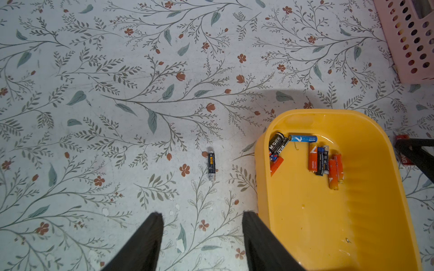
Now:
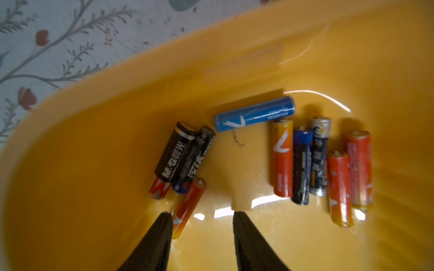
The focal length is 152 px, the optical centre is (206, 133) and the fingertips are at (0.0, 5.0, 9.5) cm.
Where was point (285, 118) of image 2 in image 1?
[314, 142]
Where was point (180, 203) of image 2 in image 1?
[271, 163]
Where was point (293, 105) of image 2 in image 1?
[317, 138]
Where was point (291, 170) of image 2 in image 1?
[316, 160]
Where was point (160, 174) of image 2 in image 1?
[269, 147]
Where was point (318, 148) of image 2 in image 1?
[325, 154]
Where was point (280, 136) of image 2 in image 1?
[313, 147]
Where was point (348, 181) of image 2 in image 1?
[335, 170]
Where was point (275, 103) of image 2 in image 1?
[311, 136]
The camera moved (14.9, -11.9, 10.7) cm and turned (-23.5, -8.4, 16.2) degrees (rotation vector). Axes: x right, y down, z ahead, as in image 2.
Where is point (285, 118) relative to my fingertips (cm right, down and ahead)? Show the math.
In image 1: (314, 142)
Lens distortion: small
Corrected for the turn = (314, 142) rotated by (23.5, 8.4, -16.2) degrees = (355, 31)
Shift in y = 31 - 118 = -87 px
Pixels from centre = 31 - 133 = -102 px
Depth = (focal length * move down - pixels from centre * move ahead) / shift = (152 * (-11.9) - (-102) * 10.7) / (-87) = (-1808.8 - (-1091.4)) / (-87) = -717.4 / (-87) = 8.2 cm
Right of the camera = (x - centre x) * depth / focal length = (285 - 206) * 8.2 / 152 = 4.3 cm
Down from the camera = (y - centre y) * depth / focal length = (118 - 133) * 8.2 / 152 = -0.8 cm
Offset = (right, down, depth) - fingertips = (4.3, -0.8, 8.2) - (0.0, 5.0, 9.5) = (4.3, -5.8, -1.3) cm
Would closing now pinch that exact spot? no
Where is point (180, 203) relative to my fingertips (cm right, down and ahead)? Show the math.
In image 1: (271, 163)
Lens distortion: small
Corrected for the turn = (271, 163) rotated by (23.5, 8.4, -16.2) degrees = (299, 75)
Shift in y = 75 - 203 = -128 px
Pixels from centre = 75 - 133 = -58 px
Depth = (focal length * move down - pixels from centre * move ahead) / shift = (152 * (-11.9) - (-58) * 10.7) / (-128) = (-1808.8 - (-620.6)) / (-128) = -1188.2 / (-128) = 9.3 cm
Right of the camera ~ -1.6 cm
Down from the camera ~ 4.0 cm
Offset = (right, down, depth) - fingertips = (-1.6, 4.0, 9.3) - (0.0, 5.0, 9.5) = (-1.6, -1.0, -0.2) cm
Would closing now pinch that exact spot? maybe
